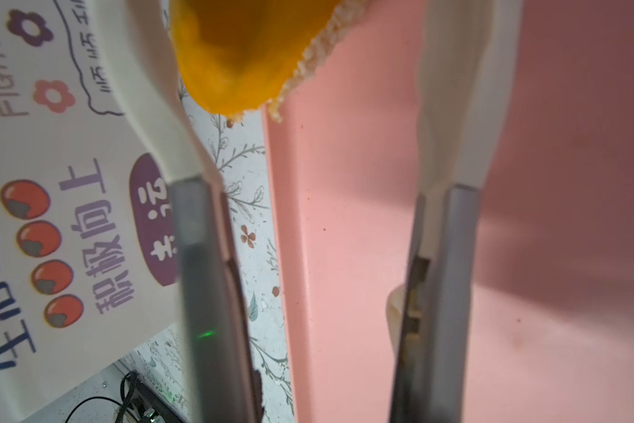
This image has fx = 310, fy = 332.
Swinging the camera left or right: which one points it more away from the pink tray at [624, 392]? left
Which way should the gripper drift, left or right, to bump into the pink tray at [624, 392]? right
